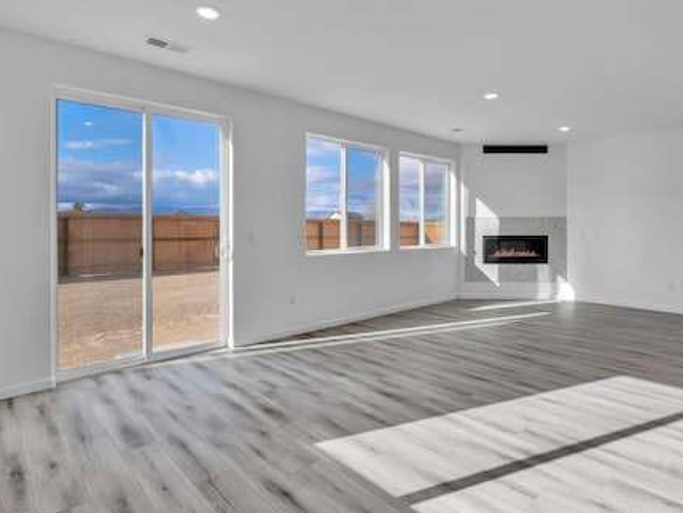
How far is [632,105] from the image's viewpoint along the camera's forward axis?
4850 mm

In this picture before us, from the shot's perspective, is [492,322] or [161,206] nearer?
[161,206]

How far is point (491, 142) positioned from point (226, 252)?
507 cm

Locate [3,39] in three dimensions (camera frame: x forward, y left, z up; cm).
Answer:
(316, 248, 161)

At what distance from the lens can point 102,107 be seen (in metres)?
3.76

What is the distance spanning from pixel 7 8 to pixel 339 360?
12.1ft

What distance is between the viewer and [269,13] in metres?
2.80

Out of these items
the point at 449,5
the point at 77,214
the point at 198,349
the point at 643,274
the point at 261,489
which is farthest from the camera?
the point at 643,274

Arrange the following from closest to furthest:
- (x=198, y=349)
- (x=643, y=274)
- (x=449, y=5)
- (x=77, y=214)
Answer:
(x=449, y=5) < (x=77, y=214) < (x=198, y=349) < (x=643, y=274)

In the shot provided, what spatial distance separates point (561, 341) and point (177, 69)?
488 centimetres

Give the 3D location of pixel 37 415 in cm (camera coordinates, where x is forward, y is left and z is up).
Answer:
(308, 203, -105)

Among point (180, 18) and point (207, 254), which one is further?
point (207, 254)

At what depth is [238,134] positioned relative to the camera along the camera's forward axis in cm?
451

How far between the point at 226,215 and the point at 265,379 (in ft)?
5.86

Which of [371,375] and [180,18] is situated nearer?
[180,18]

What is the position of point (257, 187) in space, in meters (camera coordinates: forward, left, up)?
(4.71, 0.91, 0.77)

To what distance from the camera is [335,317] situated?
5638 mm

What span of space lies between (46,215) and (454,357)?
3723 mm

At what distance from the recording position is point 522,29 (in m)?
2.94

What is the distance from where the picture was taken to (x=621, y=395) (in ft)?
10.6

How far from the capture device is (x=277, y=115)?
4824 millimetres

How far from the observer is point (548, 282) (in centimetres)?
745

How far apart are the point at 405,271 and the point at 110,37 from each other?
4.74m
